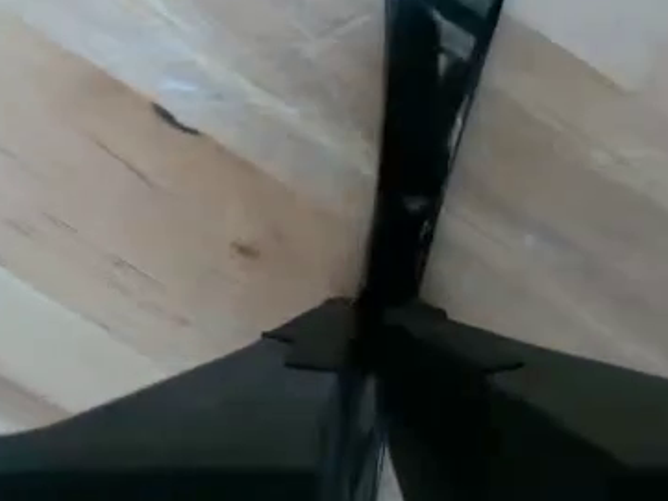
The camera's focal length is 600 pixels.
Question: From where this photo was taken, how far away is the thin dark knife @ [435, 6]?
Answer: 10.0 centimetres.

Question: From the camera, how far is the spot at pixel [184, 65]?
Answer: 10.7 centimetres.

Question: How far into the scene is the spot at pixel [606, 256], counting from the camera?
Answer: 11.6 centimetres.

Question: How distant is the thin dark knife @ [435, 6] from the spot at pixel [550, 32]?
Answer: 2.1 centimetres.

Question: Check whether the distance from the camera to the spot at pixel [550, 32] exceeds 20 centimetres. Answer yes or no.
Answer: No.

